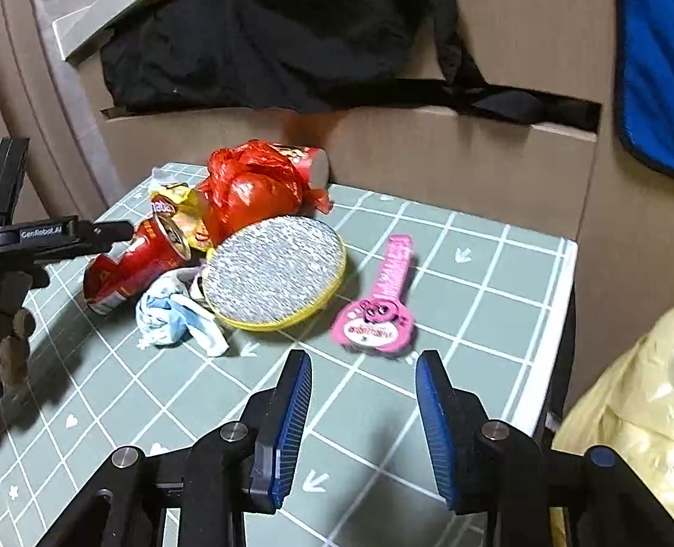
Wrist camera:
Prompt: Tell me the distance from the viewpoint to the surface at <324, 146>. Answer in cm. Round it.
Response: 38 cm

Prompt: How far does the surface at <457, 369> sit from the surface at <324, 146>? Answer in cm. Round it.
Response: 27 cm

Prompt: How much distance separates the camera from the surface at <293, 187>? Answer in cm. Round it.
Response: 34 cm

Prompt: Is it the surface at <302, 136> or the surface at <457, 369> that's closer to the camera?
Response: The surface at <457, 369>

